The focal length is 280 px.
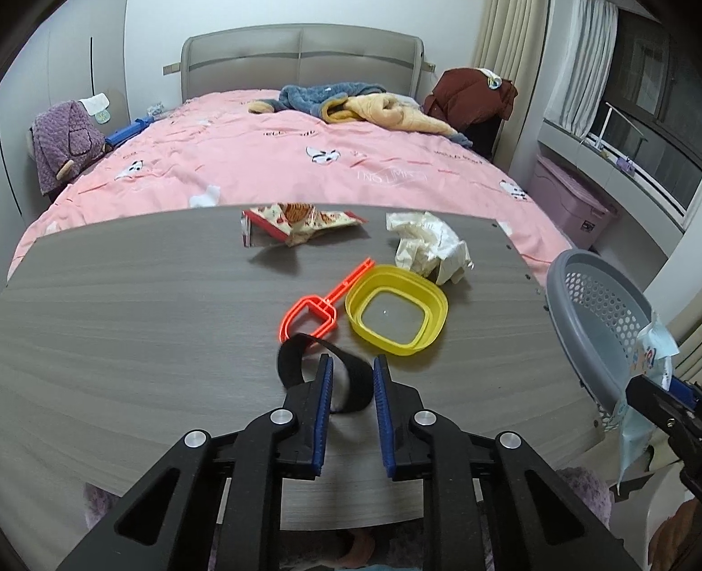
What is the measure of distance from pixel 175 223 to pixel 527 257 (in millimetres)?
575

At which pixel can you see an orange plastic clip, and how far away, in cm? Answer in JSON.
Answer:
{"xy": [319, 309], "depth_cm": 19.5}

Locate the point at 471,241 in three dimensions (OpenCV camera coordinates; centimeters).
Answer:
(14.0, -5.2, 30.0)

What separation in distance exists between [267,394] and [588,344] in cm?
27.4

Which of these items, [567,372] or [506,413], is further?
[567,372]

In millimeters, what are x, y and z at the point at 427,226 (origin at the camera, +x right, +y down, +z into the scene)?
(70, -54, 245)

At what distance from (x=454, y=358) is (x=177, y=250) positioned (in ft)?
0.900

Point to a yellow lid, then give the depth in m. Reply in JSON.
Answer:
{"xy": [398, 316], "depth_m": 0.214}

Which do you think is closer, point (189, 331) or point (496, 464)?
point (496, 464)

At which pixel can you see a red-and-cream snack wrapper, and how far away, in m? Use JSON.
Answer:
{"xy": [301, 221], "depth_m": 0.258}

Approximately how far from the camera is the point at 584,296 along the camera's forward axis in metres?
0.331

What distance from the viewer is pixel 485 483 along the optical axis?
58 millimetres

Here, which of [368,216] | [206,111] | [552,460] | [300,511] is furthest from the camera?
[206,111]

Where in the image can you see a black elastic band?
(357, 385)

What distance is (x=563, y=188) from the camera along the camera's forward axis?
1.382 meters

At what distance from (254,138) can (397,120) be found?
0.547 meters

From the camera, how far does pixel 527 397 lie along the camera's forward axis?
17.1 centimetres

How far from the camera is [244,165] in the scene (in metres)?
0.524

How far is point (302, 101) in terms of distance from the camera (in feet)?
3.167

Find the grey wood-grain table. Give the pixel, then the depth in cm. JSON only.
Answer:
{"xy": [125, 309], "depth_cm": 18.5}

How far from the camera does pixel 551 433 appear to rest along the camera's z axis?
14.9 centimetres

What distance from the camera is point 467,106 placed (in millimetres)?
1219

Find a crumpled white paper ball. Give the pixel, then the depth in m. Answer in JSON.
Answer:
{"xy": [430, 248], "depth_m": 0.224}
